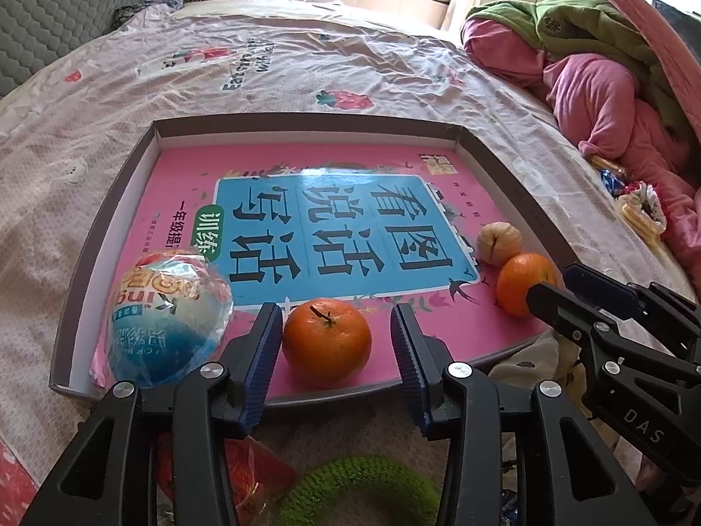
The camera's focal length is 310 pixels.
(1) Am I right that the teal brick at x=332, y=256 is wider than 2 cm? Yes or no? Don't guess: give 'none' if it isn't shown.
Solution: none
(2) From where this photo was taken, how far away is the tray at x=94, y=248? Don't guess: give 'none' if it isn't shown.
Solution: about 13.1 cm
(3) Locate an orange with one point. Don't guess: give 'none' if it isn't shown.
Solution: x=327, y=341
